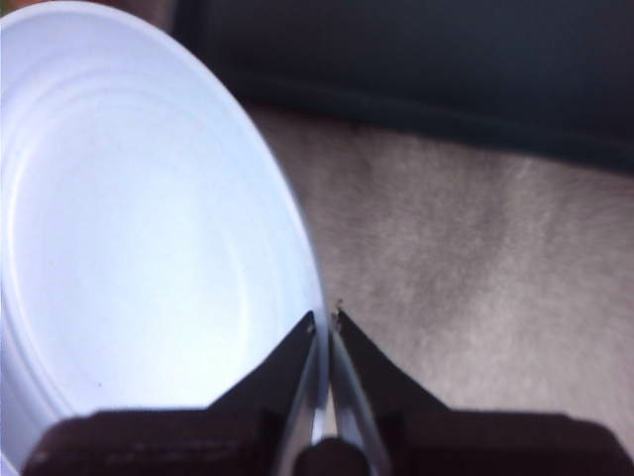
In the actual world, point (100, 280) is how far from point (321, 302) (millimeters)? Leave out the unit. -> 104
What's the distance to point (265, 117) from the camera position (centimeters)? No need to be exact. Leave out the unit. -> 23
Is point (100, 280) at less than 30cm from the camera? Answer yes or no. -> Yes
